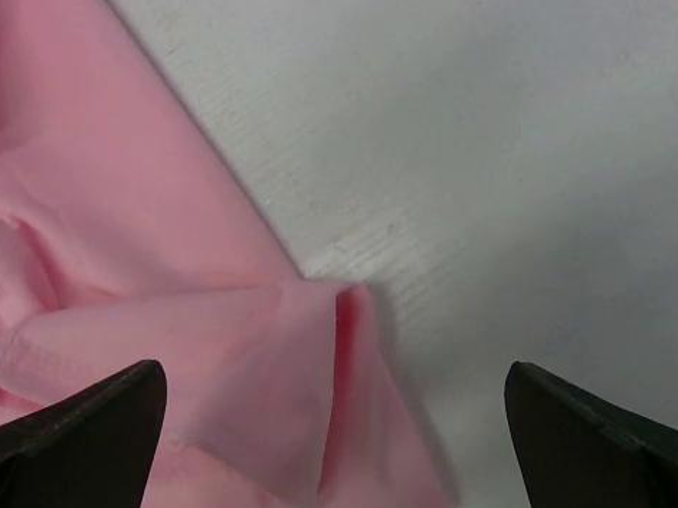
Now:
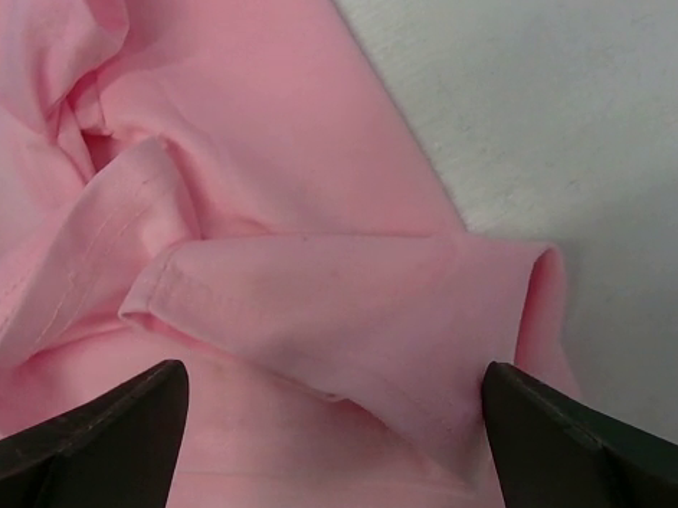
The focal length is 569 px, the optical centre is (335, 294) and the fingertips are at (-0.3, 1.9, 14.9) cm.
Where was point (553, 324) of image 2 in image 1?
[369, 353]
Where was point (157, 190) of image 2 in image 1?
[5, 270]
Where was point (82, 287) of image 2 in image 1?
out of view
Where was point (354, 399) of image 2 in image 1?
[196, 444]
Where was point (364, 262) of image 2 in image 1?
[197, 321]
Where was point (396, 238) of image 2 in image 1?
[227, 294]
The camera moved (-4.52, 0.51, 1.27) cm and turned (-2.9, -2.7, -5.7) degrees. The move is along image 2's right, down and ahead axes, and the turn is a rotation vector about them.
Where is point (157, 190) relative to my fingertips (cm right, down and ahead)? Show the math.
In image 1: (5, 270)
Lens distortion: small
Without the rotation = (5, 270) rotated by (2.9, 2.7, 5.7) degrees = (44, 211)
Shift in x = 44 - 157 = -113 px
Pixels from centre = 44 - 335 = -291 px
Depth = (focal length * move right - pixels from centre * move ahead) / shift = (569 * (-4.52) - (-291) * 1.27) / (-113) = (-2571.88 - (-369.57)) / (-113) = -2202.31 / (-113) = 19.5 cm
Right of the camera = (x - centre x) * depth / focal length = (157 - 335) * 19.5 / 569 = -6.1 cm
Down from the camera = (y - centre y) * depth / focal length = (190 - 294) * 19.5 / 569 = -3.6 cm
From the fingertips = (right, down, depth) - fingertips = (-6.1, -3.6, 19.5) - (-0.3, 1.9, 14.9) = (-5.8, -5.5, 4.6) cm
Would the fingertips close on that exact spot? no
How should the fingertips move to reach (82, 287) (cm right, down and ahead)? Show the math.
In image 1: out of view, so can't triangulate
Depth by eye ≈ 18.9 cm
Right of the camera = (x - centre x) * depth / focal length = (82 - 335) * 18.9 / 569 = -8.4 cm
Down from the camera = (y - centre y) * depth / focal length = (287 - 294) * 18.9 / 569 = -0.2 cm
From the fingertips = (right, down, depth) - fingertips = (-8.4, -0.2, 18.9) - (-0.3, 1.9, 14.9) = (-8.1, -2.1, 4.0) cm
Would the fingertips close on that exact spot? no
